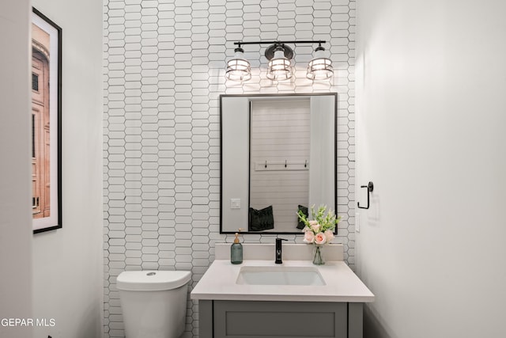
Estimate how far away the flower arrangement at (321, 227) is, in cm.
189.8
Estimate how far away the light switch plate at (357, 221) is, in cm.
198.6
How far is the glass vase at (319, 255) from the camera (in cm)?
194.2
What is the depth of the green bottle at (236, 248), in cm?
195.2
